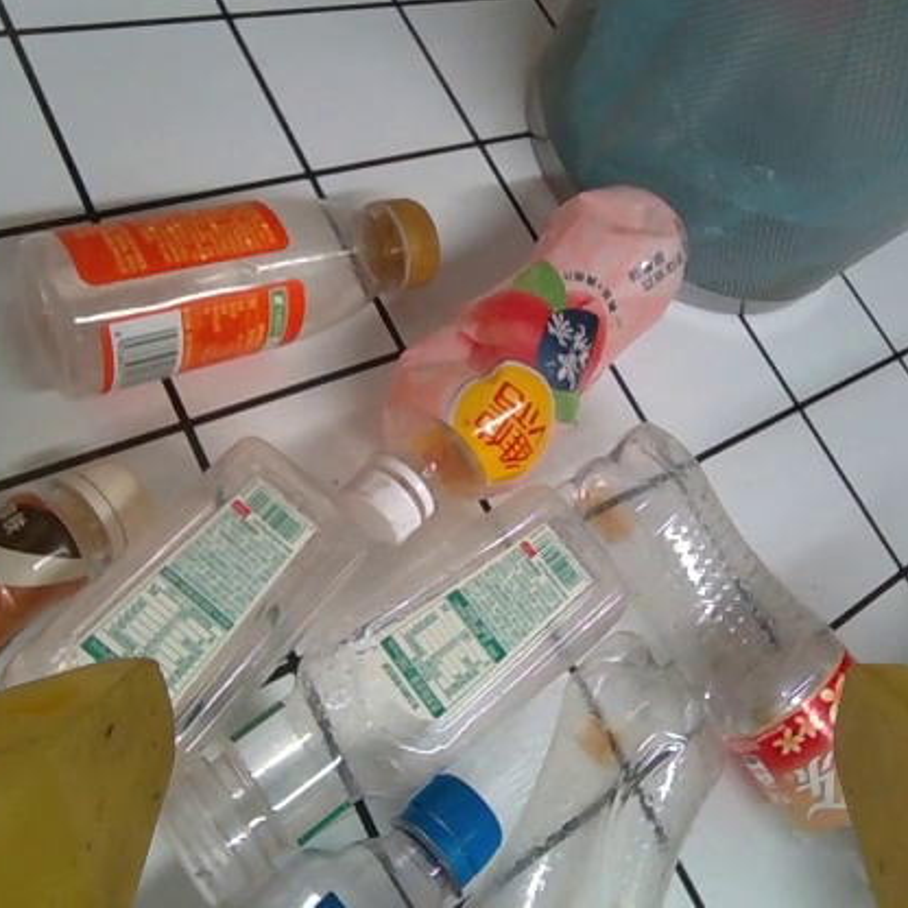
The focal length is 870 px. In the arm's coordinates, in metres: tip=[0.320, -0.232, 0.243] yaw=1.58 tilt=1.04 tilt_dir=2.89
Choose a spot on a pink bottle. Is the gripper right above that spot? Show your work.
Pink bottle: pixel (483, 396)
Going straight down, the gripper lands at: (226, 815)
Gap right in the image ≈ 0.065 m
Gap up in the image ≈ 0.138 m
Image right, in the arm's axes = (cos(yaw), sin(yaw)) = (cos(1.58), sin(1.58)) = (-0.009, 1.000)
Image up, in the arm's axes = (-sin(yaw), cos(yaw)) = (-1.000, -0.009)
Move = gap right × image right + gap up × image up = 0.065 × (-0.009, 1.000) + 0.138 × (-1.000, -0.009) = (-0.139, 0.064) m
Target = tip + move = (0.320, -0.232) + (-0.139, 0.064) = (0.181, -0.168) m
Distance to move = √((-0.139)² + 0.064²) = 0.153 m
Lined up (within 0.02 m)? 0.153 ≥ 0.02, so no
